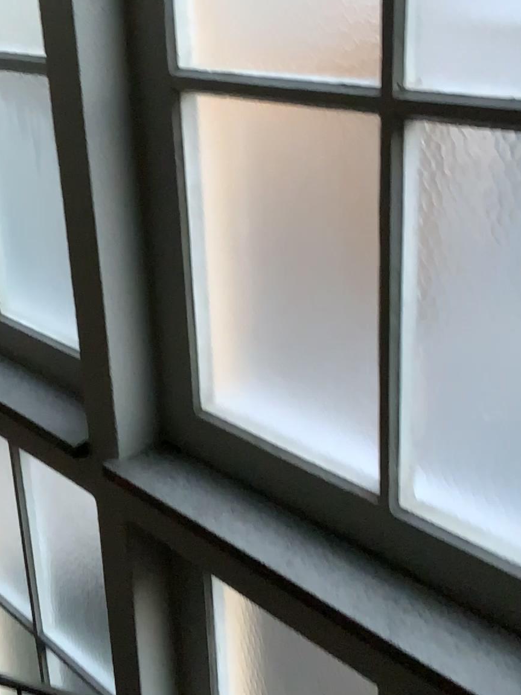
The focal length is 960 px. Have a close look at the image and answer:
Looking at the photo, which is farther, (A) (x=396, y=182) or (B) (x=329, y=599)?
(B) (x=329, y=599)

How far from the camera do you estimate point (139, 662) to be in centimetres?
283

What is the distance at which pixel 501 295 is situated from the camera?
5.50 feet

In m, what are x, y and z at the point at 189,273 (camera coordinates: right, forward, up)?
(-0.17, 2.32, 0.18)

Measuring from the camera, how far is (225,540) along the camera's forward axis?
85.3 inches

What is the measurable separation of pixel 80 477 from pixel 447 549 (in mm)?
1135

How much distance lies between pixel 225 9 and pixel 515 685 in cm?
142

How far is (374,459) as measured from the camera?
2.06 m

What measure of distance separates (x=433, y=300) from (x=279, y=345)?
1.61 ft

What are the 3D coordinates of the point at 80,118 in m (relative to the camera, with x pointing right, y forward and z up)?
(-0.41, 2.18, 0.53)

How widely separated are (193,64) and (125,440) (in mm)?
964

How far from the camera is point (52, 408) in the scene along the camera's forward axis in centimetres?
289

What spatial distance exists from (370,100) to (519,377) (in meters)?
0.56

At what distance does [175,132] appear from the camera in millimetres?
2188

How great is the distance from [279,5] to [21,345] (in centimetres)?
163

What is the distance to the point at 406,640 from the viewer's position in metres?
1.88

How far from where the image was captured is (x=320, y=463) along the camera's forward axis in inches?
87.0

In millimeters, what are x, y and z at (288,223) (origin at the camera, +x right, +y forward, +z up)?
(59, 2032, 263)

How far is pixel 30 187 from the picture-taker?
9.12ft
